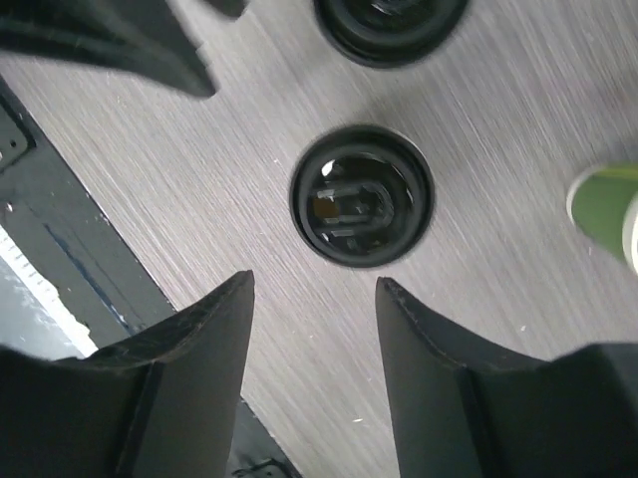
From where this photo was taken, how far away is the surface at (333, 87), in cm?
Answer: Around 32.6 cm.
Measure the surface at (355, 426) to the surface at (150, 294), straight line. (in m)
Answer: Around 0.260 m.
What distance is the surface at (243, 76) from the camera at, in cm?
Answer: Around 33.1 cm.
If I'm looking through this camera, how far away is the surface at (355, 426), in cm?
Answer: Around 42.2 cm.
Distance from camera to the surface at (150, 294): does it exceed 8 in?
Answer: Yep.
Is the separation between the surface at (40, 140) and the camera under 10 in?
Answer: Nope.
